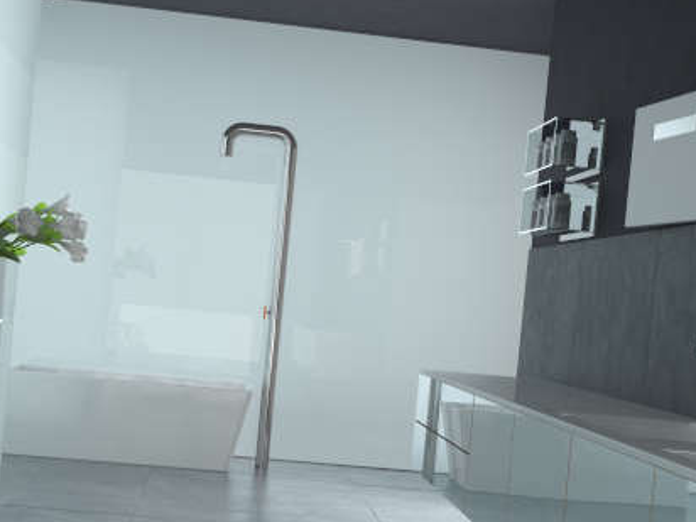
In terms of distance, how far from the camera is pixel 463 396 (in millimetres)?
6853

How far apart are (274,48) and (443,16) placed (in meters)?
1.72

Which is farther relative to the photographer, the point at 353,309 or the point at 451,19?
the point at 353,309

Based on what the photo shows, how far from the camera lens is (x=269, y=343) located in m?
12.3

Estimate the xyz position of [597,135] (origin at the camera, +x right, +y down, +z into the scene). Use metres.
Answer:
(1.29, -0.65, 7.78)

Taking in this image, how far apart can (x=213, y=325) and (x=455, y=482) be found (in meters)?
6.40

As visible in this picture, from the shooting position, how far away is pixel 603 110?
786cm

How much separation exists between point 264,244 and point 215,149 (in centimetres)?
91

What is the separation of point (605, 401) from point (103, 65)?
24.8 feet

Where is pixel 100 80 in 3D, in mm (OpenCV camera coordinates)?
(-2106, -1534, 12991)

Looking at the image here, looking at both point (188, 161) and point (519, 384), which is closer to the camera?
point (519, 384)

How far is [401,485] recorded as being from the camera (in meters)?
12.0

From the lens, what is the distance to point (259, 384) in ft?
42.8

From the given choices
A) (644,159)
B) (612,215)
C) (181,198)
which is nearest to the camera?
(644,159)

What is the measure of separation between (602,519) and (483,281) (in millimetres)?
9002

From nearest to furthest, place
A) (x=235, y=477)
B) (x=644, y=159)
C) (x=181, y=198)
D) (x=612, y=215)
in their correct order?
1. (x=644, y=159)
2. (x=612, y=215)
3. (x=235, y=477)
4. (x=181, y=198)

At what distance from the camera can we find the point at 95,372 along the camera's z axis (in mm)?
11842

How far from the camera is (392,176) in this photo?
13177 mm

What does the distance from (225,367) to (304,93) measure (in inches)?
97.3

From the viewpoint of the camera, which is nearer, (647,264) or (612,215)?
(647,264)

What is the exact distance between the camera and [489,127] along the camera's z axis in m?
13.3

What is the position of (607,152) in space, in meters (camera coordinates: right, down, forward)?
(1.33, -0.55, 7.69)

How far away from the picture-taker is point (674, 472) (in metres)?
3.63
